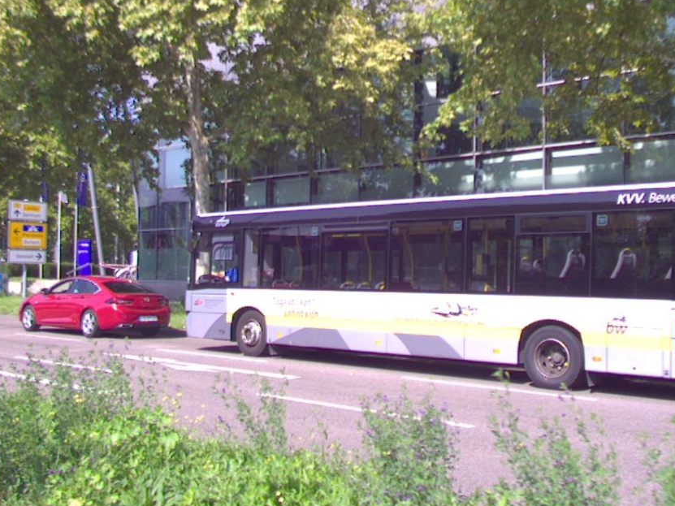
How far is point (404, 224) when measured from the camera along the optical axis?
1315 cm

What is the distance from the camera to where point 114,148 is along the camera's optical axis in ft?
94.1

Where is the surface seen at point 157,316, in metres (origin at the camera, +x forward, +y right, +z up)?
(18.79, -4.14, -1.42)

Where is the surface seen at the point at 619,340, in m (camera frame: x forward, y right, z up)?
(10.30, 3.60, -1.09)

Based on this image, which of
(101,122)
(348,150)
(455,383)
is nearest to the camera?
(455,383)

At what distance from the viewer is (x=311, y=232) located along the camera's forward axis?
16.3 m

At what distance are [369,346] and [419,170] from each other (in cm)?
1118

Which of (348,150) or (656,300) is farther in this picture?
(348,150)

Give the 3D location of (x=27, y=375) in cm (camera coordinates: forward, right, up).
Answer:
(1135, -432, -166)

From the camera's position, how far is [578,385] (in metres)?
10.8

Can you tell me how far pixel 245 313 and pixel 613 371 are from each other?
7.24 metres

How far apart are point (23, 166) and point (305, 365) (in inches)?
908

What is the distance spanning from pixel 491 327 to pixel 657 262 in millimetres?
2432

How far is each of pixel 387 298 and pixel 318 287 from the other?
327 centimetres

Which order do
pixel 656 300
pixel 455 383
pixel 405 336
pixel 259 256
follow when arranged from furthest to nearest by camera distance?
pixel 259 256 → pixel 405 336 → pixel 455 383 → pixel 656 300

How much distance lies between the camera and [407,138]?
24.8 meters

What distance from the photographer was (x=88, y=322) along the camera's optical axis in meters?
18.8

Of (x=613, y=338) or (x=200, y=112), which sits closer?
(x=613, y=338)

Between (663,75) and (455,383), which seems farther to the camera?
(663,75)

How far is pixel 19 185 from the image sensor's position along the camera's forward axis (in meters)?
36.4

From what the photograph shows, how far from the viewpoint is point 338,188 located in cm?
4322

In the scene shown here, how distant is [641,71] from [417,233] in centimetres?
797

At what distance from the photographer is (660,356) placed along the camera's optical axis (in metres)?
9.95
